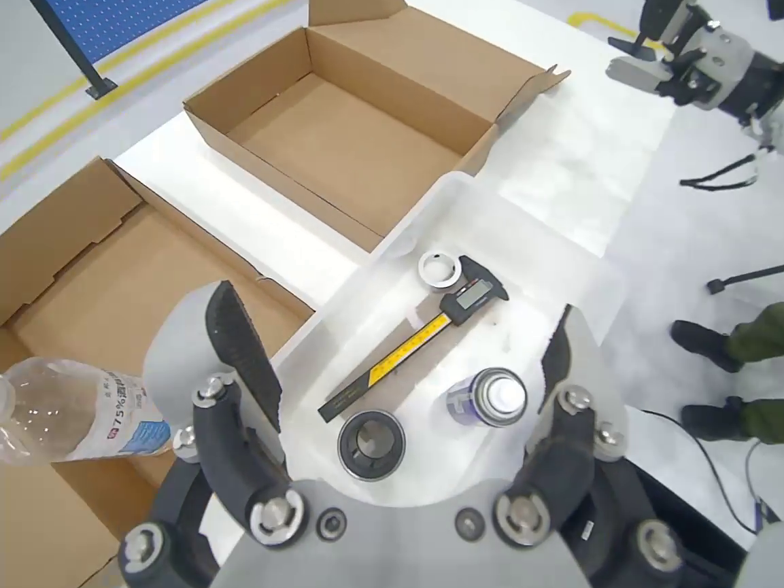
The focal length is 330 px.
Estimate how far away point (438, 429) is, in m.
0.32
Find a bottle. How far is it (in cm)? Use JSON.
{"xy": [62, 410], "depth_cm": 18.9}
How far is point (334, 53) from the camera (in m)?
0.45
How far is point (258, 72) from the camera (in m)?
0.43
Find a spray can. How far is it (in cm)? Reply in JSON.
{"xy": [493, 398], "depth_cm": 23.1}
